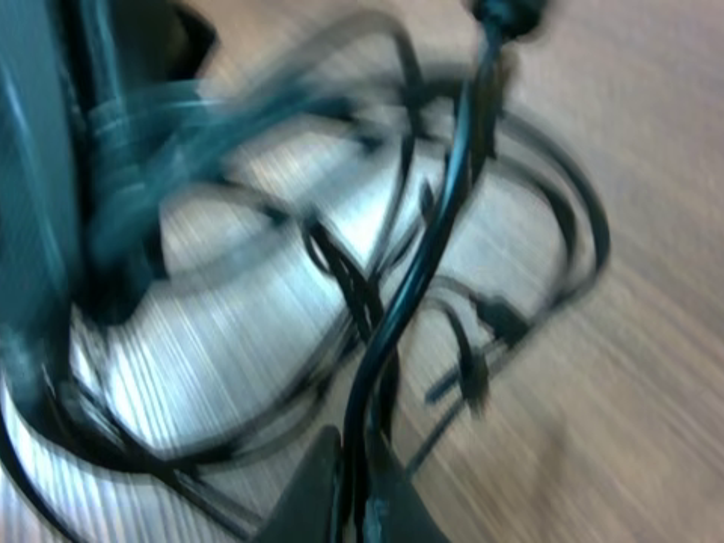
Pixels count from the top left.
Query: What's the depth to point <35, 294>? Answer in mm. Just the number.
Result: 76
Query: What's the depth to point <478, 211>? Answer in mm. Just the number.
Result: 329
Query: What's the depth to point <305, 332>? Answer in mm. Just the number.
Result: 310
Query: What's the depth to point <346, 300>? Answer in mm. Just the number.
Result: 315
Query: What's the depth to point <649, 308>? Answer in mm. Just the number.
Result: 274
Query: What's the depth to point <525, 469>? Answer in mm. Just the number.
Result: 246
